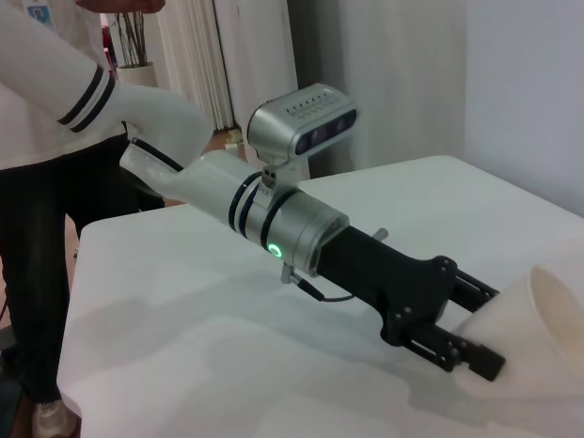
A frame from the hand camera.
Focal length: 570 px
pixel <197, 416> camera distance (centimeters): 45
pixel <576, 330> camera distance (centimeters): 42
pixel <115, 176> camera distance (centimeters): 128
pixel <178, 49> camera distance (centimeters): 337
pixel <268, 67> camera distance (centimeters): 202
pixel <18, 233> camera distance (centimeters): 120
